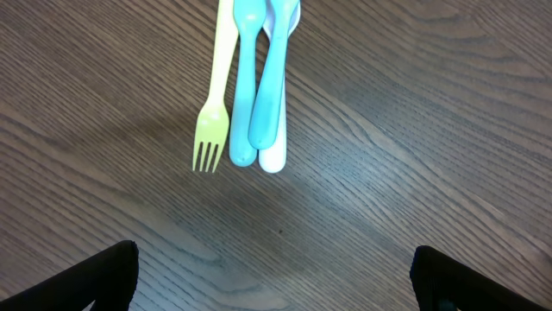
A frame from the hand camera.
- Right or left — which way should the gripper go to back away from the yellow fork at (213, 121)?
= right
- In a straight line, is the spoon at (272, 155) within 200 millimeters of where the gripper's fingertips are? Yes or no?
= yes
